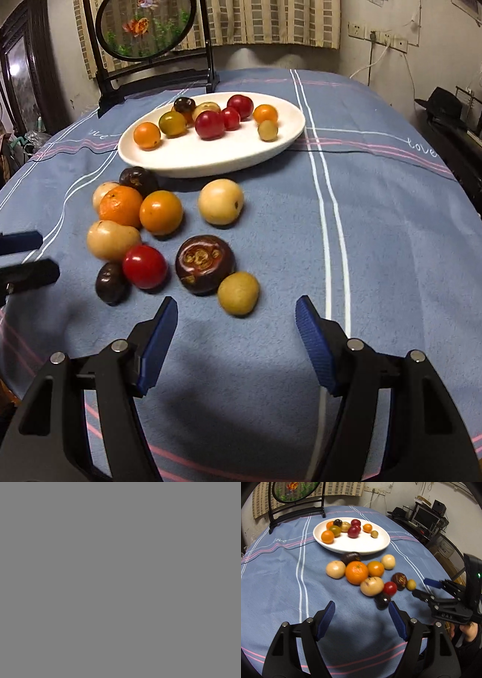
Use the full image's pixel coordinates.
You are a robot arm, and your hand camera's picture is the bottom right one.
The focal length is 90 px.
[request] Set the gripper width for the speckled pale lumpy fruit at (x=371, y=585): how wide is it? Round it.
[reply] The speckled pale lumpy fruit at (x=371, y=585): about 4 centimeters.
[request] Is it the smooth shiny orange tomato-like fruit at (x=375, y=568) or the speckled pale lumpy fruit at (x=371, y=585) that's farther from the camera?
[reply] Probably the smooth shiny orange tomato-like fruit.
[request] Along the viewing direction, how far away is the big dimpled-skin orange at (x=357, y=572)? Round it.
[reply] About 17 centimeters from the camera.
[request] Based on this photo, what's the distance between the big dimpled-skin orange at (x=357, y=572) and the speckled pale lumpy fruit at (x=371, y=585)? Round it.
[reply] ~4 centimeters
